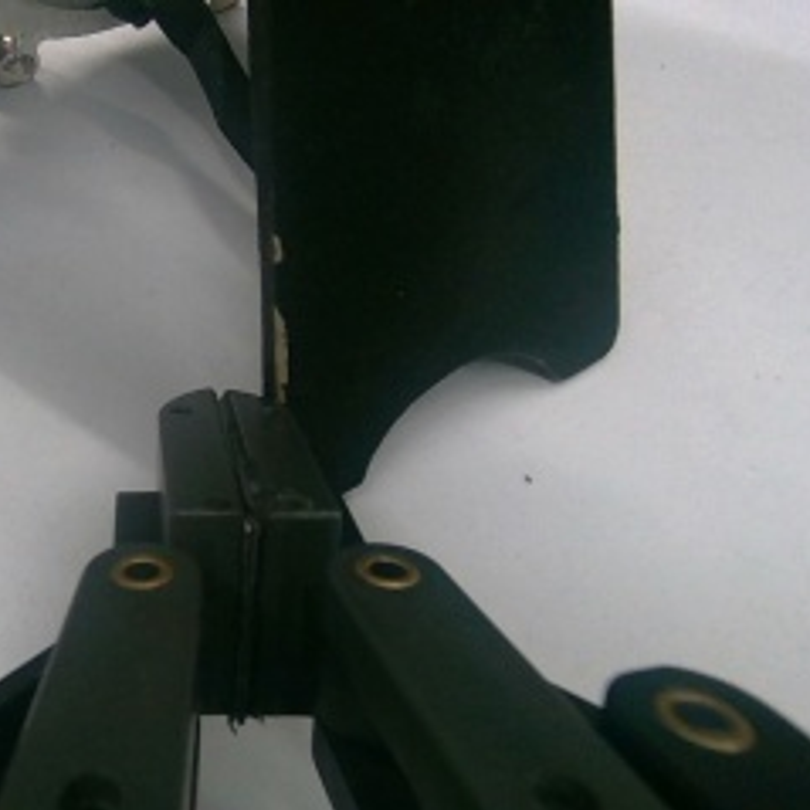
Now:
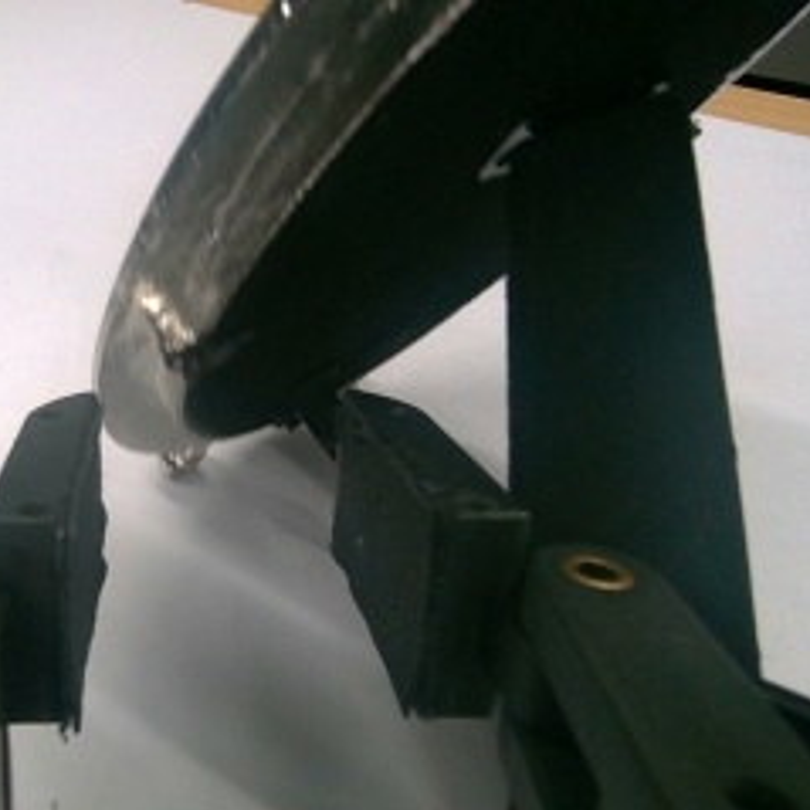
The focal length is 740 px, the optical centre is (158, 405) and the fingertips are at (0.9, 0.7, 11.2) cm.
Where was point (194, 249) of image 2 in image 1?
out of view
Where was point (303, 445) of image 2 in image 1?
[161, 62]
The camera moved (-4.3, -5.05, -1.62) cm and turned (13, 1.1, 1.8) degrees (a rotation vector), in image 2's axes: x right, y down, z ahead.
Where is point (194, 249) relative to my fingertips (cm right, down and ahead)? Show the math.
In image 1: out of view, so can't triangulate
Depth by eye ≈ 9.7 cm
Right of the camera = (x - centre x) * depth / focal length = (194 - 158) * 9.7 / 740 = 0.5 cm
Down from the camera = (y - centre y) * depth / focal length = (249 - 405) * 9.7 / 740 = -2.0 cm
From the fingertips = (right, down, depth) - fingertips = (0.5, -2.0, 9.7) - (0.9, 0.7, 11.2) = (-0.4, -2.7, -1.5) cm
Between the fingers? no
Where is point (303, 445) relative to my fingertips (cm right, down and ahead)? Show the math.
In image 1: (161, 62)
Lens distortion: small
Without the rotation = (161, 62) rotated by (-13, -1.1, -1.8) degrees = (140, 250)
Parallax in y = 250 - 445 = -195 px
Pixels from centre = 250 - 405 = -155 px
Depth = (focal length * move down - pixels from centre * move ahead) / parallax = (740 * (-5.05) - (-155) * (-1.62)) / (-195) = (-3737 - 251.1) / (-195) = -3988.1 / (-195) = 20.5 cm
Right of the camera = (x - centre x) * depth / focal length = (303 - 158) * 20.5 / 740 = 4.0 cm
Down from the camera = (y - centre y) * depth / focal length = (445 - 405) * 20.5 / 740 = 1.1 cm
From the fingertips = (right, down, depth) - fingertips = (4.0, 1.1, 20.5) - (0.9, 0.7, 11.2) = (3.1, 0.4, 9.3) cm
Between the fingers? no
